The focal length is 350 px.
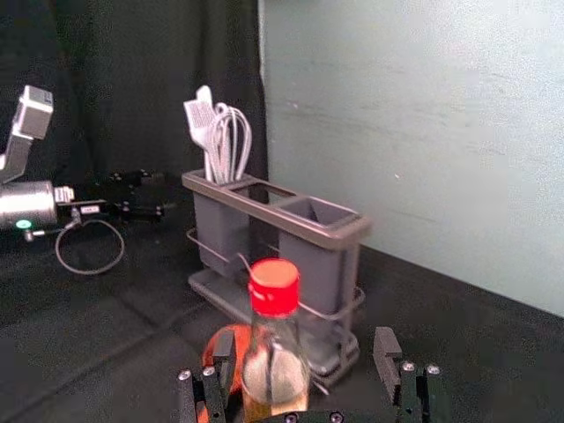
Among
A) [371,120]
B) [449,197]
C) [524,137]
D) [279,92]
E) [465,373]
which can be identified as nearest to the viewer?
[465,373]

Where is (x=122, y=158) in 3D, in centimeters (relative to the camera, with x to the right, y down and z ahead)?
(-41.0, -13.9, 89.0)

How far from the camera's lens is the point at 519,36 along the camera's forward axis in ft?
1.993

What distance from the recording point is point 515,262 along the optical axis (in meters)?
0.720

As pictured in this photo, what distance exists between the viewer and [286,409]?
8.50 inches

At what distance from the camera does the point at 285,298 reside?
0.196m

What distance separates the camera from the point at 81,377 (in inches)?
13.47

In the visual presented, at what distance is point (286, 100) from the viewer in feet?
3.242

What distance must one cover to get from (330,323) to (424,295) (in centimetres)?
20.4

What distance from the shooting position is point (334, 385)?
341mm

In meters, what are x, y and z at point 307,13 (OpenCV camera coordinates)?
(0.065, -0.498, 0.864)

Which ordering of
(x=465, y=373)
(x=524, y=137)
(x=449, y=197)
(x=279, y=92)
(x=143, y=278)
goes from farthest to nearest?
(x=279, y=92), (x=449, y=197), (x=524, y=137), (x=143, y=278), (x=465, y=373)

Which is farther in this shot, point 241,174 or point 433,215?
point 433,215

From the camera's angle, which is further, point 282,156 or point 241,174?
point 282,156

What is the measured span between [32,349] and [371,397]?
0.362m

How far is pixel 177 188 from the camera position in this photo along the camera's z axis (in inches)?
33.97

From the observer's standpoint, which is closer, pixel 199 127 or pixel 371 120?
pixel 199 127

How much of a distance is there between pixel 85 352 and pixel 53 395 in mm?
51

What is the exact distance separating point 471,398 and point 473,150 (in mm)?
530

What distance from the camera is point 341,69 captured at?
0.848 meters

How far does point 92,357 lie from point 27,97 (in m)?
0.279

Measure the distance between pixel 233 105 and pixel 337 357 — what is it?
0.817 metres

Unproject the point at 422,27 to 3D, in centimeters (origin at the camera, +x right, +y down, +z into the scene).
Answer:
(28.9, -37.8, 70.3)
